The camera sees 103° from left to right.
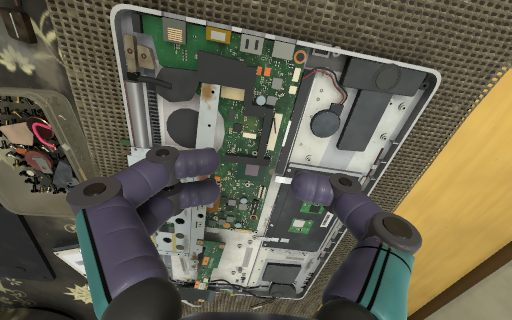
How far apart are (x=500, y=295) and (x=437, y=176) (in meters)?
1.21

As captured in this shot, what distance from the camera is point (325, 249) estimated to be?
0.765 feet

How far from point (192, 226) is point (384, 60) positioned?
20.2 centimetres

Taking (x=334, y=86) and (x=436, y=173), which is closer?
(x=334, y=86)

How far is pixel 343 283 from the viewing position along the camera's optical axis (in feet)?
0.15

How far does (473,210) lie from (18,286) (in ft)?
6.52

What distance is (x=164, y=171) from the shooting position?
0.07m

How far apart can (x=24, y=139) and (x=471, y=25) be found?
1.064ft

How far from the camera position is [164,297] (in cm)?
3.5

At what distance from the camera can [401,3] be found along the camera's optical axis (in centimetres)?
12.3

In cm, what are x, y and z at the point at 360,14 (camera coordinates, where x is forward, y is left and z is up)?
(12.5, -6.3, 8.8)

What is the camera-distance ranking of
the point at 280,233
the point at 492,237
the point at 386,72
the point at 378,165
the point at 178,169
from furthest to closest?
the point at 492,237 → the point at 280,233 → the point at 378,165 → the point at 386,72 → the point at 178,169

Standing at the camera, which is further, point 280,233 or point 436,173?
point 436,173

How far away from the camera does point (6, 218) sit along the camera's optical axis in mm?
217

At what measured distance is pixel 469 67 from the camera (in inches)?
5.61

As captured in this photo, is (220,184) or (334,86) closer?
(334,86)

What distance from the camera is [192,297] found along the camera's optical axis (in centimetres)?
28.2

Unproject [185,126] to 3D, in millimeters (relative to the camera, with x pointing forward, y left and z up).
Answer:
(153, 52, 25)

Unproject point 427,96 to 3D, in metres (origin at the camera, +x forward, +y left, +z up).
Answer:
(0.137, -0.114, 0.042)

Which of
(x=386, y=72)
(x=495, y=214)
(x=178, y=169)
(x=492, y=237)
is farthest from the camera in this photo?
(x=492, y=237)

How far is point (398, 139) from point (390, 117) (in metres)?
0.02

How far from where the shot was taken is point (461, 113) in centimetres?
16.0

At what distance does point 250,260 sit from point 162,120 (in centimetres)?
18.9
